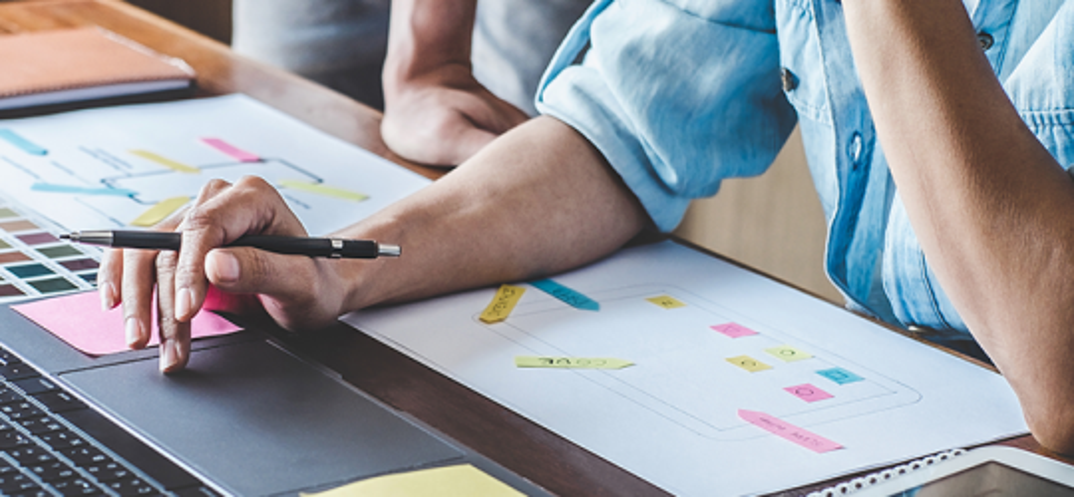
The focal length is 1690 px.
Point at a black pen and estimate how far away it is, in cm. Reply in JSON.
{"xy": [247, 239], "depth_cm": 64.3}
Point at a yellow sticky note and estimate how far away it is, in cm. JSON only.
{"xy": [571, 362], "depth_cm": 65.2}
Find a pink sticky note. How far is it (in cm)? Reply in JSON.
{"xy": [102, 323], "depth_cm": 65.2}
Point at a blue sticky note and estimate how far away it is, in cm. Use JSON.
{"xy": [565, 295], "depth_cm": 72.6}
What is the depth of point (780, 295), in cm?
74.1
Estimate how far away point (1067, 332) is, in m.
0.62
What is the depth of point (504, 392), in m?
0.63
